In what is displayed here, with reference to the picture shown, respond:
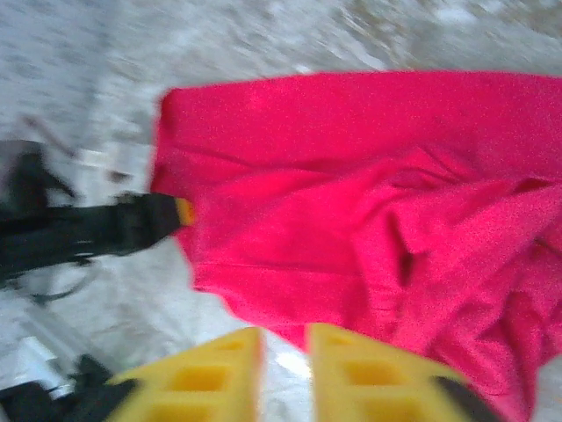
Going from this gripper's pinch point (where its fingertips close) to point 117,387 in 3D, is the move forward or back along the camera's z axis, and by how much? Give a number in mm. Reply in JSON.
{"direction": "back", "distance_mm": 31}

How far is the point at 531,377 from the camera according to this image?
22.6 centimetres

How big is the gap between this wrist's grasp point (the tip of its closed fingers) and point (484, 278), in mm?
185

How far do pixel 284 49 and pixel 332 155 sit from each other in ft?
0.523

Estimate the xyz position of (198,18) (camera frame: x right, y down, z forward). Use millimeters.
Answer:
(-125, -289, 508)

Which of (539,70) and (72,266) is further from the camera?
(72,266)

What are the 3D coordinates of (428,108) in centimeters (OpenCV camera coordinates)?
(13.6, -9.5, 31.6)

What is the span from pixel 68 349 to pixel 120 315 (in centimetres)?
15.3

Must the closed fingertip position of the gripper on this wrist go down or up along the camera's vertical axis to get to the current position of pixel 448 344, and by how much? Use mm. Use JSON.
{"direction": "down", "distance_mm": 64}

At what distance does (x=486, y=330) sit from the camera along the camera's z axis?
22.6 cm

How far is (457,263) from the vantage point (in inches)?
9.39

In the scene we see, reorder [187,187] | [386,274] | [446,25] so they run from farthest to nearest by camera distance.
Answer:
[187,187] > [446,25] > [386,274]

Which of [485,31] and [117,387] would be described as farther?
[485,31]

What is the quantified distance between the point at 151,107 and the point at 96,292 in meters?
0.313

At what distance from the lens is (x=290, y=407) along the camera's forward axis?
14.08 inches

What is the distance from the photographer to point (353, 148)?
1.146ft

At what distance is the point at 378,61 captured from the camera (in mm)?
353

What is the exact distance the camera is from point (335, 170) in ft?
1.151

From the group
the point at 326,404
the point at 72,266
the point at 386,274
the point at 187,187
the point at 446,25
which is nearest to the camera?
the point at 326,404

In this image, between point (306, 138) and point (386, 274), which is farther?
point (306, 138)

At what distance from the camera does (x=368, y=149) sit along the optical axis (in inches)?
13.45

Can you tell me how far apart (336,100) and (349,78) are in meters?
0.027

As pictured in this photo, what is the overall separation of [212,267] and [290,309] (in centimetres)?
8.4

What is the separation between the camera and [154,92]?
0.540m

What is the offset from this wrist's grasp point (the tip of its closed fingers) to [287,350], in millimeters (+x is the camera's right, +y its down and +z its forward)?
(5, 114, 274)

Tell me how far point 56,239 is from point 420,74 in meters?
0.385

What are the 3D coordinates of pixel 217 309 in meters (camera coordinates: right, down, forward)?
(-0.080, 0.121, 0.423)
